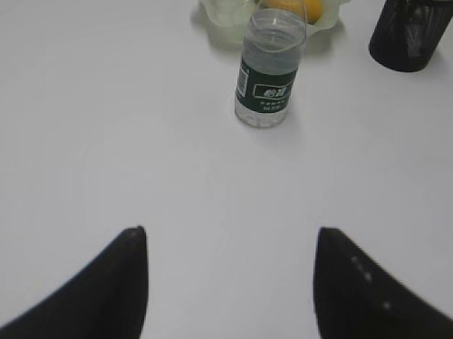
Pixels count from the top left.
Query: fingertips to the bottle, forward component along the gripper's axis only?
Result: around 31.0cm
Query: Left or right: which way must the jaws travel to line up with the bottle?
Result: right
